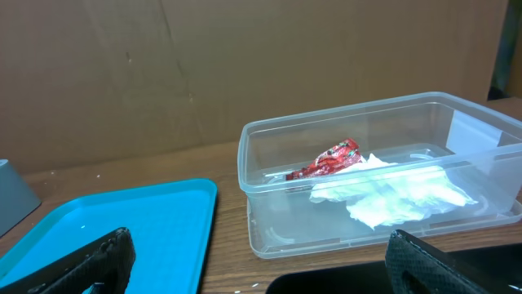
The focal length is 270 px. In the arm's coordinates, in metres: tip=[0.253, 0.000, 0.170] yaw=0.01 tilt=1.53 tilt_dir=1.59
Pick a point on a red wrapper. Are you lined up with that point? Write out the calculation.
Red wrapper: pixel (341, 156)
Where the gripper would land if lowered straight down: below the picture
Error right in the picture ≈ 0.101 m
Error up in the picture ≈ 0.293 m
Picture right, in the arm's axes = (cos(yaw), sin(yaw)) = (cos(0.01), sin(0.01)) = (1.000, 0.010)
Picture up, in the arm's axes = (-sin(yaw), cos(yaw)) = (-0.010, 1.000)
Move = error right · picture right + error up · picture up = 0.101 · (1.000, 0.010) + 0.293 · (-0.010, 1.000) = (0.098, 0.294) m
Goal = tip + move = (0.253, 0.000) + (0.098, 0.294) = (0.351, 0.294) m
Distance to move = √(0.098² + 0.294²) = 0.310 m
Lined up (within 0.02 m)? 0.310 ≥ 0.02, so no
